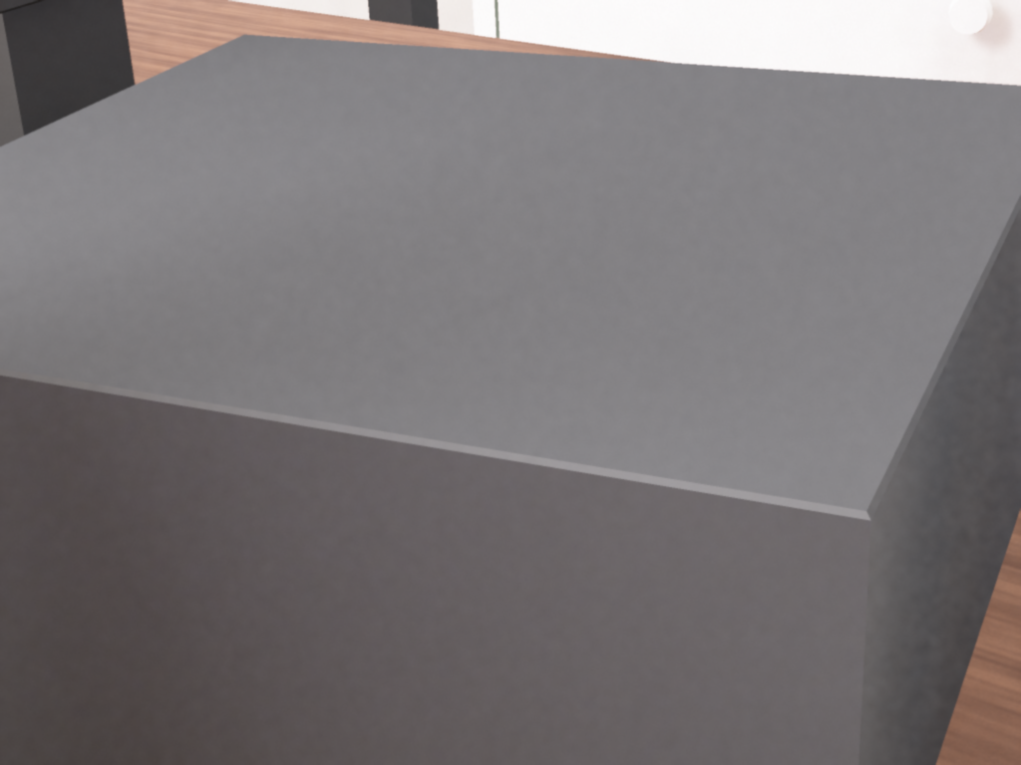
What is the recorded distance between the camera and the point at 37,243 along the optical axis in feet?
1.05

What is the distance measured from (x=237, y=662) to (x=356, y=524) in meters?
0.04

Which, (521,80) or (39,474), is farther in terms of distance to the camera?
(521,80)

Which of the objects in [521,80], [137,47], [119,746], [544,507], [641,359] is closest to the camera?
[544,507]

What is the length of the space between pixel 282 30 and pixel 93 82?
0.28 m

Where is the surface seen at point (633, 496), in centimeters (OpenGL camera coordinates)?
(1.7, -1.6, -23.0)

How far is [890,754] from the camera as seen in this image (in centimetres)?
25.9

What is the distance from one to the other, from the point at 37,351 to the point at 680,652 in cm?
11.6

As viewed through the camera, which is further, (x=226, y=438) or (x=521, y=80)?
(x=521, y=80)

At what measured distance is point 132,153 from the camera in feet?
1.21

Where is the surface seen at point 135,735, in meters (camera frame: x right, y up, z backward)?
(-0.065, -0.061, -0.293)

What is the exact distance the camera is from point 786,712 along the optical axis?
0.23 m

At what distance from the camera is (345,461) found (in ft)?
0.81

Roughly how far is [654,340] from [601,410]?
0.03m

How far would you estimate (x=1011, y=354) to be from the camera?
335 millimetres

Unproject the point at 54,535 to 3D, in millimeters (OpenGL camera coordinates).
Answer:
(-76, -25, -280)

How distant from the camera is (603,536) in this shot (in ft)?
0.77

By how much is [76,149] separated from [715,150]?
0.14m

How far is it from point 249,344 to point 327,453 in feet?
0.11

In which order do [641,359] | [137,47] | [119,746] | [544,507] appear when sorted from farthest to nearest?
1. [137,47]
2. [119,746]
3. [641,359]
4. [544,507]

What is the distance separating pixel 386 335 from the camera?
10.81 inches

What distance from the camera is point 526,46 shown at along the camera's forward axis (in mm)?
803
